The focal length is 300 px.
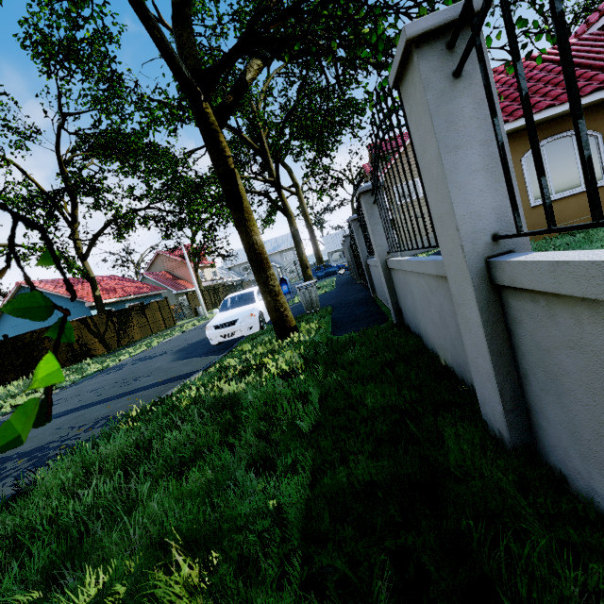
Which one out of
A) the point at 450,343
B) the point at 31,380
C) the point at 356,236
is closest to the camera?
the point at 450,343

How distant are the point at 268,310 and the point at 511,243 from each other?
5461mm

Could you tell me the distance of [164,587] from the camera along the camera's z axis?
145cm

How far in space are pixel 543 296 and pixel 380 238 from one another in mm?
4123

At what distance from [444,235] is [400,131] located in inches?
55.2

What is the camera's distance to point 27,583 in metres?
1.89

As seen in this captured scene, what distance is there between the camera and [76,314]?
24312 mm

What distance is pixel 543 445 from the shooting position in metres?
1.72

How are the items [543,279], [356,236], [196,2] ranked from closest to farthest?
[543,279]
[356,236]
[196,2]

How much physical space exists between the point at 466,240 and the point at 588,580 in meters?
1.54

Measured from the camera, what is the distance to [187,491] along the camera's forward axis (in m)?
2.28

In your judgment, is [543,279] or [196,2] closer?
[543,279]

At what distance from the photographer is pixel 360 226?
8391 mm

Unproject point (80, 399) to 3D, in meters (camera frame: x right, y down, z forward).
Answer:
(-5.64, 2.49, 7.70)

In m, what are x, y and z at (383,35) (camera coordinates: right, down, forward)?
(1.11, -3.64, 4.12)

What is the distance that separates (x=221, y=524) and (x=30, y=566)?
4.68 feet

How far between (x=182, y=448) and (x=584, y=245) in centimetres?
754

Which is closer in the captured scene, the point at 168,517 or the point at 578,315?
the point at 578,315

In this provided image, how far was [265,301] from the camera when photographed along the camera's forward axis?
672 cm

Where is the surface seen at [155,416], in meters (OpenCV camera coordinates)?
(-2.10, 1.64, 4.31)

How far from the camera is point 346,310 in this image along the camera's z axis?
816 cm

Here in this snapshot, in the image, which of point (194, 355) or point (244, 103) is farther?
point (244, 103)

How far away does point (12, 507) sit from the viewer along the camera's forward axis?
10.1 ft
